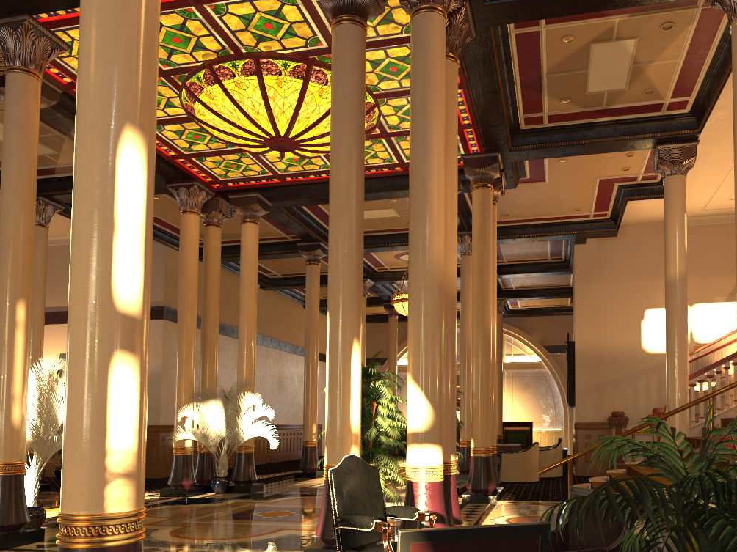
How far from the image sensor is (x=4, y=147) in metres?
7.90

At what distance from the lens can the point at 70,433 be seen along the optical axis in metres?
2.87

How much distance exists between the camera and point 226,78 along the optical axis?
9.33m

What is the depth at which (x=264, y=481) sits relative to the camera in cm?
1439

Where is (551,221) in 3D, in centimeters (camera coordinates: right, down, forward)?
(439, -130, 1556)

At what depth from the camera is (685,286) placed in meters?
10.2

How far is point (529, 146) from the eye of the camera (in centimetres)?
1105

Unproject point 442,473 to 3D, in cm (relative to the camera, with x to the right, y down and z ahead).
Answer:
(72, 185, 580)

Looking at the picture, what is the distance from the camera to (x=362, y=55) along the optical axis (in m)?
6.96

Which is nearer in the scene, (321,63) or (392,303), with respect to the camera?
(321,63)

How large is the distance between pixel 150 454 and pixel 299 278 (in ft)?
25.5

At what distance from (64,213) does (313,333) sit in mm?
6036

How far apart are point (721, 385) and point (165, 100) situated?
10.9 meters

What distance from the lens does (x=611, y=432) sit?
1504cm

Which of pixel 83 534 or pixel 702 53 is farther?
pixel 702 53

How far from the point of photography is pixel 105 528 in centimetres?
276

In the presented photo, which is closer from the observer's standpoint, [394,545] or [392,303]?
[394,545]

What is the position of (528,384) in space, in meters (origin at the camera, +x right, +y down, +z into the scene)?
(6.90, 4.58, 26.55)

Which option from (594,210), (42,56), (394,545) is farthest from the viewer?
(594,210)

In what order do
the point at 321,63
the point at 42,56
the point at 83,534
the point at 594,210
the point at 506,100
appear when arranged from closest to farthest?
the point at 83,534 → the point at 42,56 → the point at 321,63 → the point at 506,100 → the point at 594,210

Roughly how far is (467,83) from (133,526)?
319 inches

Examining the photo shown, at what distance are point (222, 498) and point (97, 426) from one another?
29.5ft

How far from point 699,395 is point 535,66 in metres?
5.71
